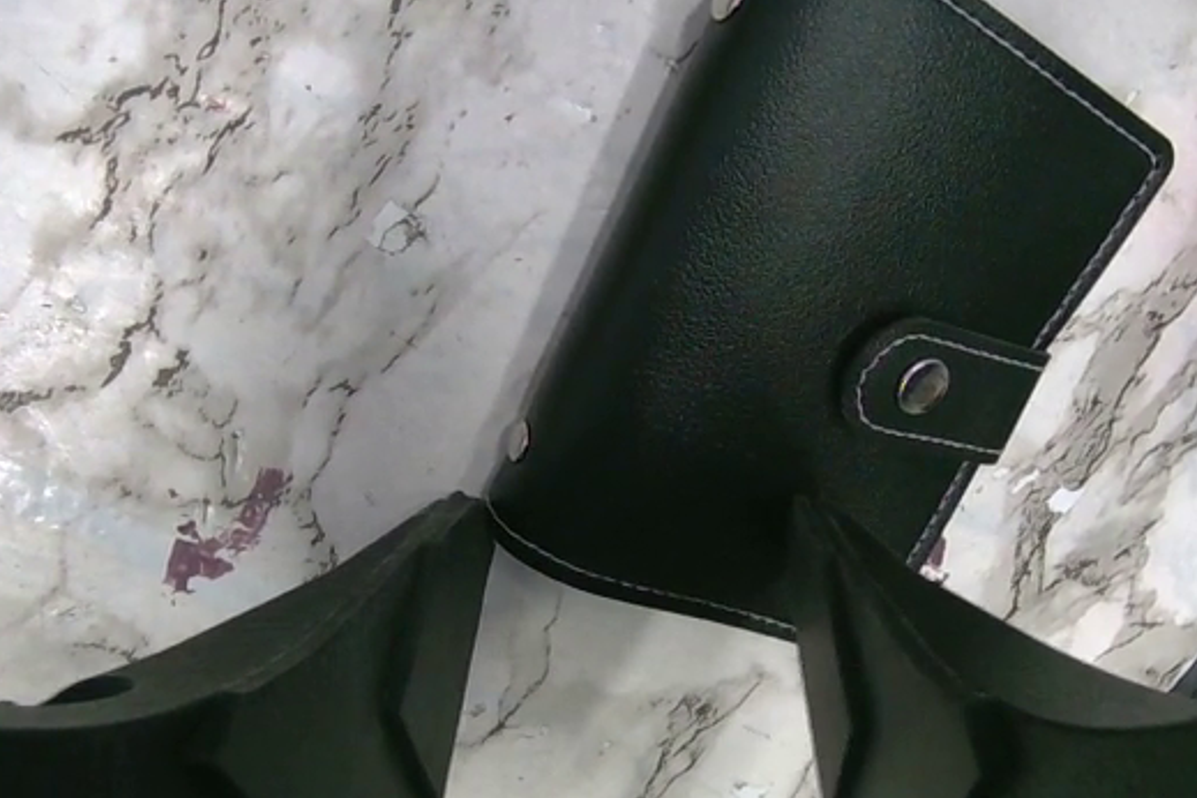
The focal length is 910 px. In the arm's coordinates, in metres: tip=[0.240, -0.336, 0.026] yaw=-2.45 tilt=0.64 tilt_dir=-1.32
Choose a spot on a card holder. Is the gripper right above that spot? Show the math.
Card holder: pixel (829, 284)
Where the gripper would land: (633, 522)
Offset right in the picture ≈ 0.028 m
Offset up in the picture ≈ 0.039 m
Picture right, in the arm's axes = (cos(yaw), sin(yaw)) = (cos(-2.45), sin(-2.45)) = (-0.770, -0.638)
Picture up, in the arm's axes = (-sin(yaw), cos(yaw)) = (0.638, -0.770)
Move = offset right × picture right + offset up × picture up = 0.028 × (-0.770, -0.638) + 0.039 × (0.638, -0.770) = (0.003, -0.048) m
New position = tip + move = (0.240, -0.336) + (0.003, -0.048) = (0.243, -0.384) m
Length of the move = √(0.003² + (-0.048)²) = 0.048 m
Lined up (within 0.02 m)? 0.048 ≥ 0.02, so no
